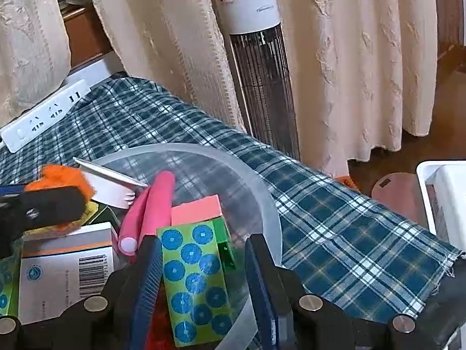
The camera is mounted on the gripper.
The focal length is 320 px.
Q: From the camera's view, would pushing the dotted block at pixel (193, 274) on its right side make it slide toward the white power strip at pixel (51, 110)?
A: yes
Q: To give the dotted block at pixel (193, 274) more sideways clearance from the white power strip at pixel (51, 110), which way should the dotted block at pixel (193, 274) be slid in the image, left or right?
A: right
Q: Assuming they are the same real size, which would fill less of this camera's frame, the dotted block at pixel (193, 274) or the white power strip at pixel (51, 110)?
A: the white power strip
